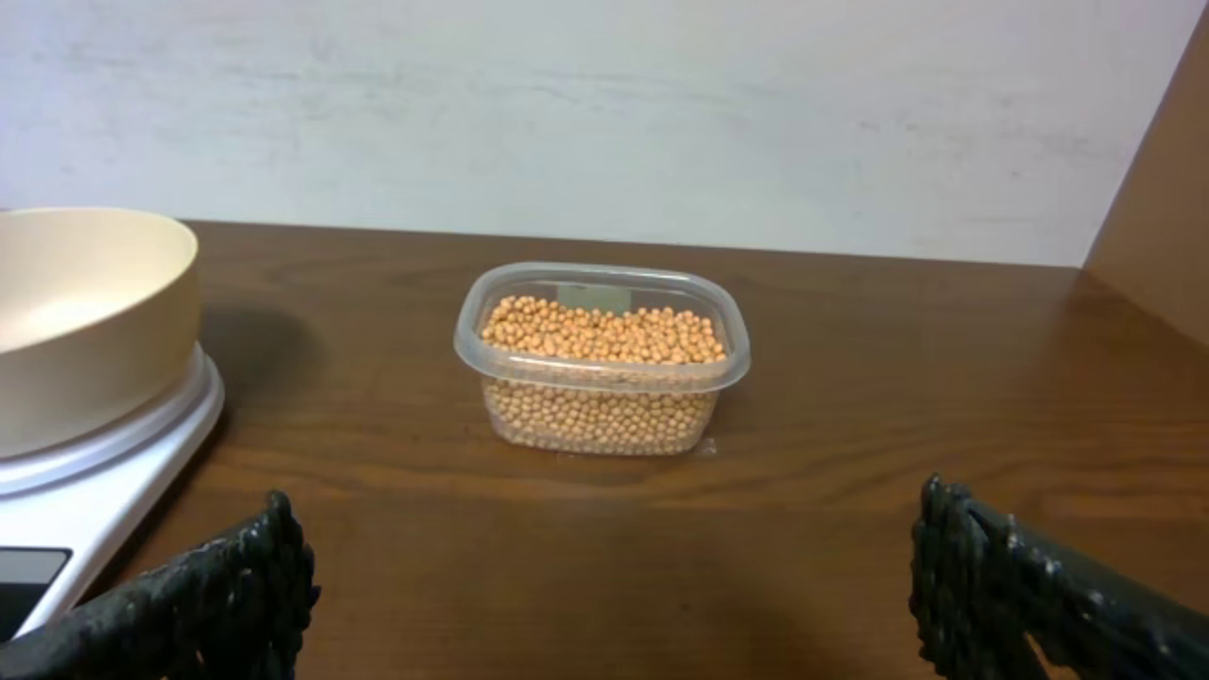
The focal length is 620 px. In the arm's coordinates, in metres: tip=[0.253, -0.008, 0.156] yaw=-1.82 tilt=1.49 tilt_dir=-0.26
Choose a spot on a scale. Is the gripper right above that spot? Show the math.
Scale: pixel (82, 488)
Where the gripper would land: below the picture
Gap right in the picture ~ -0.229 m
Gap up in the picture ~ 0.141 m
Picture right, in the arm's axes = (cos(yaw), sin(yaw)) = (cos(-1.82), sin(-1.82)) = (-0.247, -0.969)
Picture up, in the arm's axes = (-sin(yaw), cos(yaw)) = (0.969, -0.247)
Move = gap right * picture right + gap up * picture up = -0.229 * (-0.247, -0.969) + 0.141 * (0.969, -0.247) = (0.193, 0.187) m
Goal = tip + move = (0.253, -0.008) + (0.193, 0.187) = (0.446, 0.179) m
Distance to move = sqrt(0.193**2 + 0.187**2) = 0.269 m
Lined up (within 0.02 m)? 0.269 >= 0.02, so no
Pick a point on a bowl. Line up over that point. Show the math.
Bowl: pixel (99, 274)
Where the gripper would land: below the picture
Gap right in the picture ~ -0.283 m
Gap up in the picture ~ 0.254 m
Picture right, in the arm's axes = (cos(yaw), sin(yaw)) = (cos(-1.82), sin(-1.82)) = (-0.247, -0.969)
Picture up, in the arm's axes = (-sin(yaw), cos(yaw)) = (0.969, -0.247)
Move = gap right * picture right + gap up * picture up = -0.283 * (-0.247, -0.969) + 0.254 * (0.969, -0.247) = (0.316, 0.211) m
Goal = tip + move = (0.253, -0.008) + (0.316, 0.211) = (0.569, 0.203) m
Distance to move = sqrt(0.316**2 + 0.211**2) = 0.380 m
Lined up already (within 0.02 m)? 0.380 >= 0.02, so no
